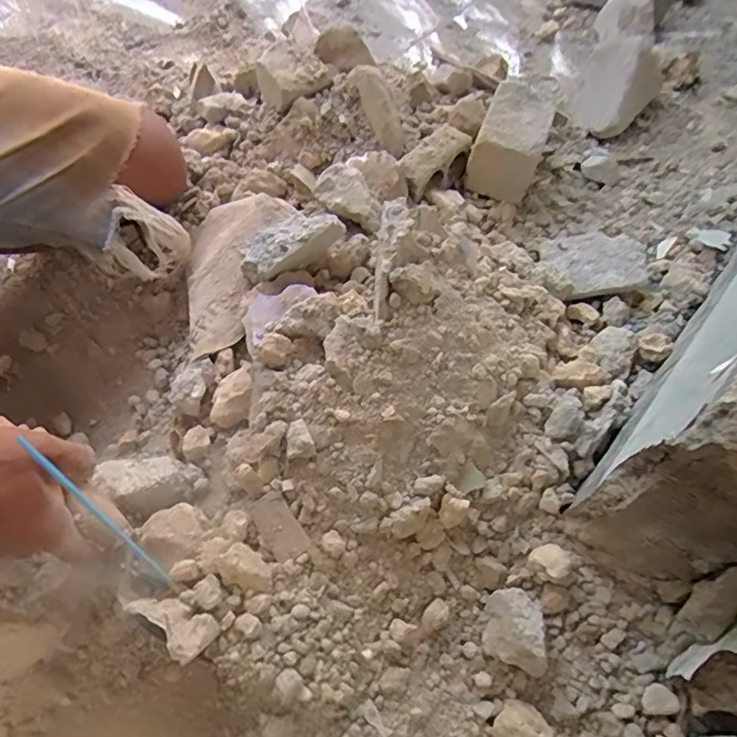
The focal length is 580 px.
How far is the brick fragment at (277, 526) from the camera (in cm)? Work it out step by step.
Opposite edges: (257, 500), (295, 558)
Physical size ≈ 4.9 cm
Apparent size = √((295 - 257)² + (558 - 500)²) = 69 px
Distance from the camera = focal length · physical size / apparent size = 580 · 4.9 / 69 = 41.2 cm
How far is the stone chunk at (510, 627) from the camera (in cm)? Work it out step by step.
Opposite edges: (515, 587), (515, 667)
Physical size ≈ 5.9 cm
Apparent size = 667 - 587 = 80 px
Distance from the camera = focal length · physical size / apparent size = 580 · 5.9 / 80 = 42.8 cm
